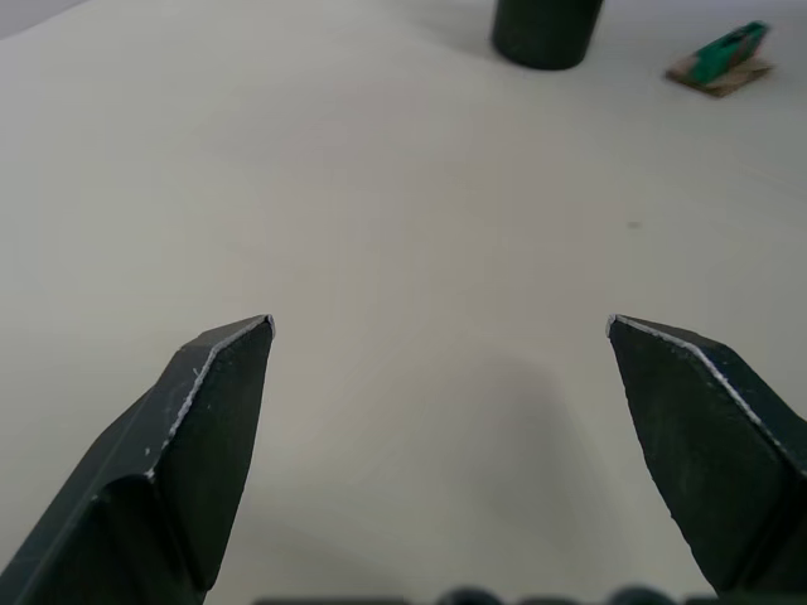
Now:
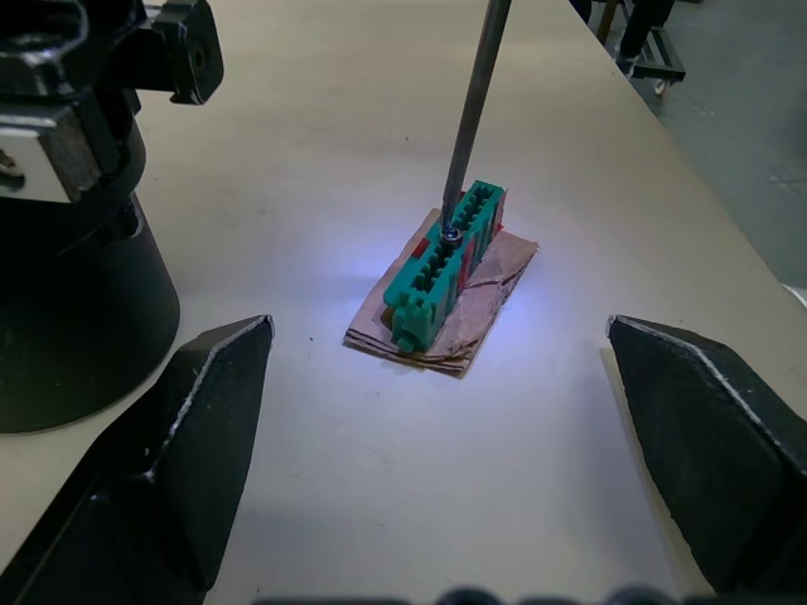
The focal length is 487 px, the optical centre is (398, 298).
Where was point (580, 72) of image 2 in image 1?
out of view
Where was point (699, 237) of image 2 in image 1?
out of view
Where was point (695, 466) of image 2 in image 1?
on the gripper
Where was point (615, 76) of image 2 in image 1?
out of view
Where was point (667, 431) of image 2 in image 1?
on the gripper
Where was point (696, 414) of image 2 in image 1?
on the gripper
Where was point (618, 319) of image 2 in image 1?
on the gripper
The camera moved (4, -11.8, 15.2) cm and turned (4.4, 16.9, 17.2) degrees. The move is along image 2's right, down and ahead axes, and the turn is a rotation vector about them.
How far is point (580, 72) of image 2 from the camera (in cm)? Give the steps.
Match in image 1: out of view, so can't triangulate
Depth ≈ 20.8 cm
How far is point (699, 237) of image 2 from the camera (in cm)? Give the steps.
Match in image 1: out of view, so can't triangulate
Depth ≈ 13.4 cm
